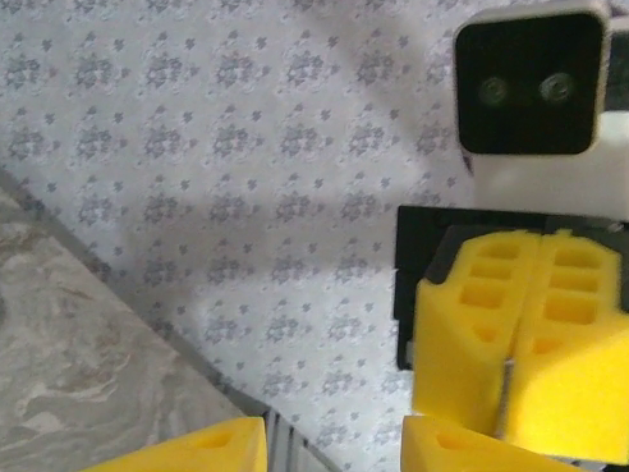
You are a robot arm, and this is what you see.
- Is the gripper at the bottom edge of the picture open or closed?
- It is open, with a gap between its fingers.
- Give me the side offset to the point at column 504, row 398, measured from the fingertips.
- 3.3cm right
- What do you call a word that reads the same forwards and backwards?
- A palindrome
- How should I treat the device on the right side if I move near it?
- Carefully, without bumping it.
- The point at column 504, row 398 is how far from the camera?
- 9.5cm
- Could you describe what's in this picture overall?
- A pale surface with a repeating grey floral pattern fills most of the view, with a grey marbled surface at the lower left. On the right is a white and black device with chunky yellow finger-like parts, and two more yellow fingertips poke in along the bottom edge.
